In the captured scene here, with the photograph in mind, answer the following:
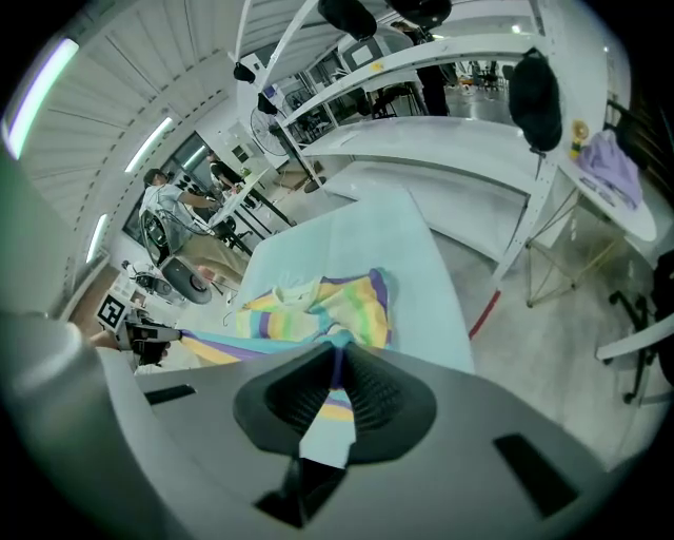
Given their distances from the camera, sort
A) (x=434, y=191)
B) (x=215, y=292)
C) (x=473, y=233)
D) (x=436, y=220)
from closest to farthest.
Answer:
(x=473, y=233) → (x=436, y=220) → (x=434, y=191) → (x=215, y=292)

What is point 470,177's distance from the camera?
0.898 metres

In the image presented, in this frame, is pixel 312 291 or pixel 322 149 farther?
pixel 322 149

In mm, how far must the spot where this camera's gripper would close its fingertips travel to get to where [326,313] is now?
190

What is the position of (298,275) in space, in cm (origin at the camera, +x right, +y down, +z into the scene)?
(-10.8, 2.6, 41.8)

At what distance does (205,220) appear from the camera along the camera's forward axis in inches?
71.59

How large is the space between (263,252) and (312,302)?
0.369m

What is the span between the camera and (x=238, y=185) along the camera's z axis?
1367mm

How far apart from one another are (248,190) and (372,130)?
1.089 meters

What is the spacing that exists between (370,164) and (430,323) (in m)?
1.900

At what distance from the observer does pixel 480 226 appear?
2.302 ft

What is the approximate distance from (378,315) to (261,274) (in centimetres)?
41.5

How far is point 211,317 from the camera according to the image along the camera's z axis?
5.904 ft

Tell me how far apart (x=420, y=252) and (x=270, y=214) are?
283.7cm

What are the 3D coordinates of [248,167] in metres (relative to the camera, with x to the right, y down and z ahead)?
(-2.286, -2.489, 3.307)

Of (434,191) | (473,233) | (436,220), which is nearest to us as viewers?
(473,233)

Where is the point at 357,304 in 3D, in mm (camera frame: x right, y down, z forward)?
(32, 66, 271)

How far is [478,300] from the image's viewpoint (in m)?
0.683

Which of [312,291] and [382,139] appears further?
[382,139]

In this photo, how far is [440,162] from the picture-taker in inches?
20.97

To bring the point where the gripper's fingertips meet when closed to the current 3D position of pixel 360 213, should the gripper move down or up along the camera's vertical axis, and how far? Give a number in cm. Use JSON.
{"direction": "up", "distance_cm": 20.4}

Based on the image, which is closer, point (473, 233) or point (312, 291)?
point (312, 291)

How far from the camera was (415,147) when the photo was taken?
0.604 meters

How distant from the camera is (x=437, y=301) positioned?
9.17 inches

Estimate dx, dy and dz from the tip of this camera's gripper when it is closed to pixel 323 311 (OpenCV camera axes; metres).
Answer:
(-0.022, 0.034, 0.190)

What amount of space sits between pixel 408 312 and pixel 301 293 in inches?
9.48

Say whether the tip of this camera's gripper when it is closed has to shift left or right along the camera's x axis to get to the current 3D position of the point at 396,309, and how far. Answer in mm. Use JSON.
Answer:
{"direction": "right", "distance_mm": 106}
